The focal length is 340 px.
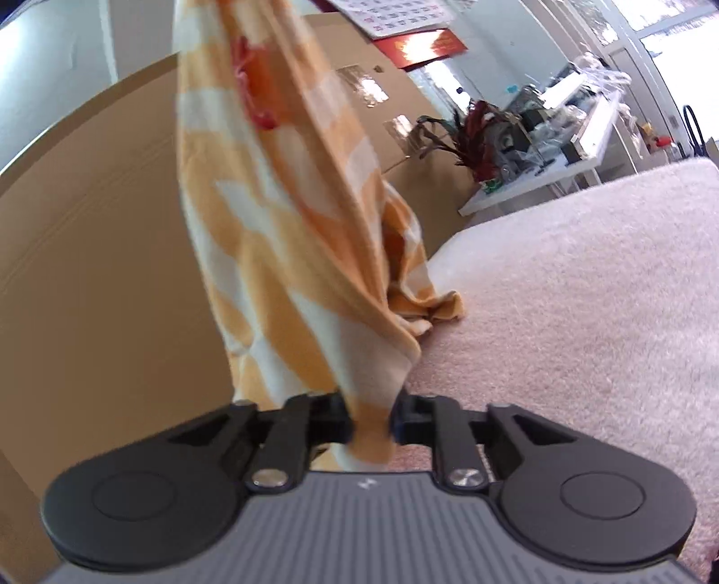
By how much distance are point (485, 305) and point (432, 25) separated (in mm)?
832

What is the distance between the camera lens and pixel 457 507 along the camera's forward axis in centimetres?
5.2

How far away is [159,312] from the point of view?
340mm

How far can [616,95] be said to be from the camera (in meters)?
0.58

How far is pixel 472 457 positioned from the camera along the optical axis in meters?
0.07

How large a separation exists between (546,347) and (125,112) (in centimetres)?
56.1

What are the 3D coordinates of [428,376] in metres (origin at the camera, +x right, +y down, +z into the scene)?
(0.048, 0.065, 0.267)

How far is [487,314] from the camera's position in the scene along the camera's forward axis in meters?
0.29

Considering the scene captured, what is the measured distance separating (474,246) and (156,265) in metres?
0.42

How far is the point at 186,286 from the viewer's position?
14.15 inches

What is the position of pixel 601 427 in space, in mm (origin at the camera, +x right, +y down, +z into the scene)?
(110, 61, 122)

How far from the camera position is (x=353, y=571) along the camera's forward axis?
0.04m

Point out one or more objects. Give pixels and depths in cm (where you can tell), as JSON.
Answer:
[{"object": "red-and-white wall calendar", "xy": [405, 27], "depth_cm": 61.5}, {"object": "white desk", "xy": [530, 183], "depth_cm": 47.8}, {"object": "tall brown cardboard box", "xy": [90, 250], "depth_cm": 29.8}, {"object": "dark red feathery plant", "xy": [475, 130], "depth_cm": 50.5}, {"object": "orange-and-cream striped garment", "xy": [286, 250]}]

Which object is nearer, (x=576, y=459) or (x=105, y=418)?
(x=576, y=459)

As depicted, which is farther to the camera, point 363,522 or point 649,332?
point 649,332

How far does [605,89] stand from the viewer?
0.59 metres

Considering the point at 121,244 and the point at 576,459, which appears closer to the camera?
the point at 576,459

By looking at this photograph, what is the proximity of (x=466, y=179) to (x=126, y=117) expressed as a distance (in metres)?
0.62
